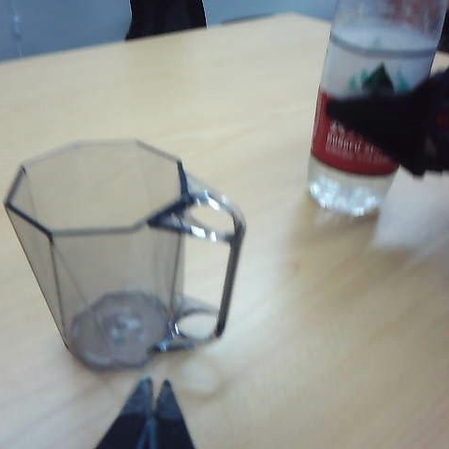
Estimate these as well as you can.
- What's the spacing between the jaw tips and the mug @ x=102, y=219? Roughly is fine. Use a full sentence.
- Measured from the fingertips, the mug @ x=102, y=219 is 0.16 metres away.
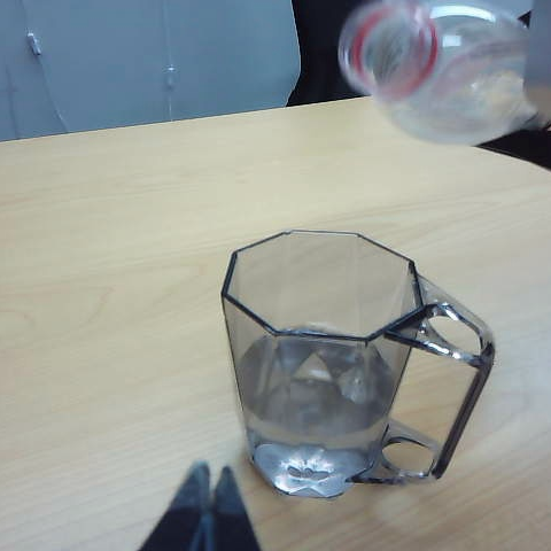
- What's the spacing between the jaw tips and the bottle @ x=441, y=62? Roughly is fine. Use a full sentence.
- Measured from the fingertips, the bottle @ x=441, y=62 is 0.17 metres away.
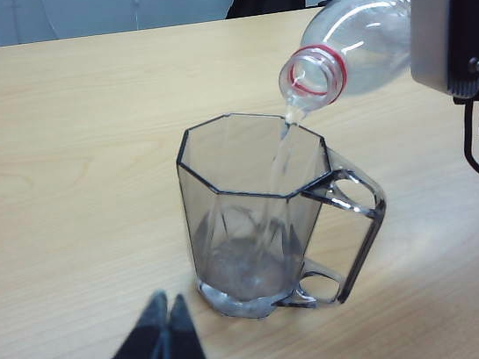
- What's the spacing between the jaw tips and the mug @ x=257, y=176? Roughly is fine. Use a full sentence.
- Measured from the fingertips, the mug @ x=257, y=176 is 0.17 metres away.
